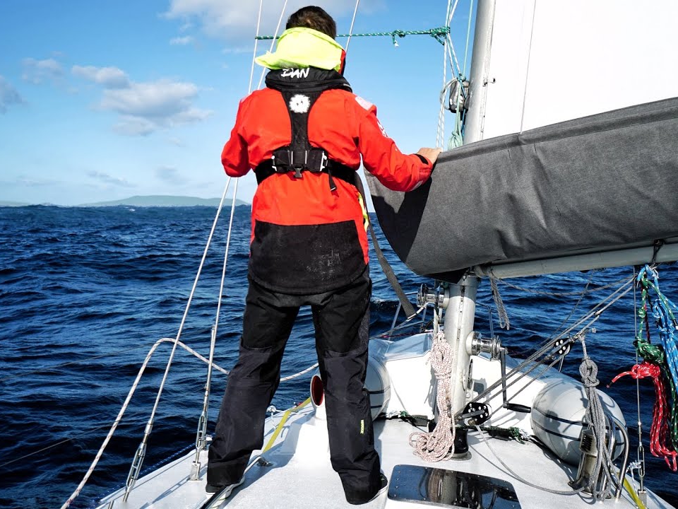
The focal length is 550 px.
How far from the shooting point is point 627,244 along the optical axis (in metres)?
2.30

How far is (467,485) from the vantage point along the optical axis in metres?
2.51

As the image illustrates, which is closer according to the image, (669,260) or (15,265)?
(669,260)

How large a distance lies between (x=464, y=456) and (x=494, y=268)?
967 millimetres

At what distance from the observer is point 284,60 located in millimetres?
2092

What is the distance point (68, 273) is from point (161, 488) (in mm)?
13343

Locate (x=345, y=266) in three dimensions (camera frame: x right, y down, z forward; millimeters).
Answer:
(21, 46, 2191)

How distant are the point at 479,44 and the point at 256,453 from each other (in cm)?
232

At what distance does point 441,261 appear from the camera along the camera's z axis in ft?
8.61

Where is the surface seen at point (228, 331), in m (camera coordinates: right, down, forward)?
(-1.72, 1.19, 8.50)

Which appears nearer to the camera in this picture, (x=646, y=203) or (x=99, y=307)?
(x=646, y=203)

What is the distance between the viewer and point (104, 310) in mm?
9837

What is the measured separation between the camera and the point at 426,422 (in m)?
3.34

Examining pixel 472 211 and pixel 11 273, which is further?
pixel 11 273

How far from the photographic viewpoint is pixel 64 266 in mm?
15458

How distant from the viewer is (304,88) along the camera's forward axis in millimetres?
2086

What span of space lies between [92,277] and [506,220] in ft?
43.7

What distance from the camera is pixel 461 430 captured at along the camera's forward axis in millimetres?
2866

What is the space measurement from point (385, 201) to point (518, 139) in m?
0.68

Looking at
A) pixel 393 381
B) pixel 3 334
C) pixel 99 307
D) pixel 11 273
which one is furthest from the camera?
pixel 11 273

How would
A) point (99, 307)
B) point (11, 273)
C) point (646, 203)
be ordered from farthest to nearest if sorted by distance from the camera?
point (11, 273) → point (99, 307) → point (646, 203)

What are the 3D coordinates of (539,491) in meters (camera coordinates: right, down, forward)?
(0.93, 1.10, 2.64)

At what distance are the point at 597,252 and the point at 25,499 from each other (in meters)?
4.03
